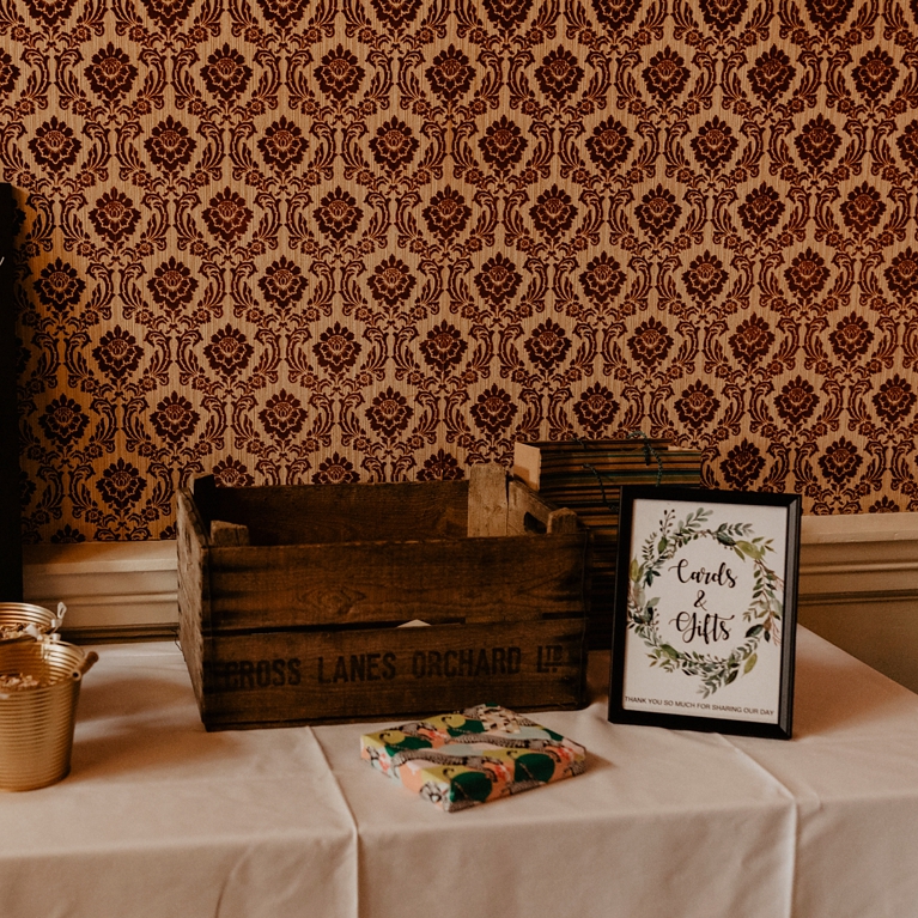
Would you say the wooden slat at pixel x=391, y=674 is wider than 27 centimetres? True or false? Answer: false
So which is larger, the wooden slat at pixel x=391, y=674 or else the floral patterned box at pixel x=472, y=757? Answer: the wooden slat
I'd like to know the width of the black picture frame at pixel x=704, y=626. Roughly is fine. Don't use digits. Answer: twenty-two centimetres
So how long's the wooden crate at pixel x=369, y=581? Roughly is fine. Don't use digits. Answer: fifty centimetres
